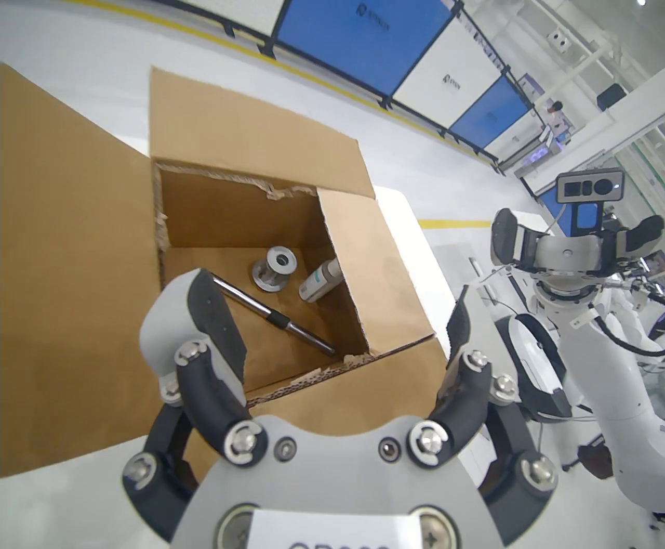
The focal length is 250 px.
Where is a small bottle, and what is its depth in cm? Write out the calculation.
Location: (317, 281)
Edge pixels: (313, 271), (328, 292)
Size in pixels = sqrt((328 - 313)**2 + (292 - 271)**2) = 26 px
Real size ~ 4.1 cm
Distance = focal length * real size / size in pixels = 250 * 4.1 / 26 = 39.4 cm
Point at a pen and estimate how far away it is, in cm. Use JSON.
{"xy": [290, 325], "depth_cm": 38.6}
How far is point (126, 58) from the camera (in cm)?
120.3
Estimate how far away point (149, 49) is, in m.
1.32
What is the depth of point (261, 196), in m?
0.31
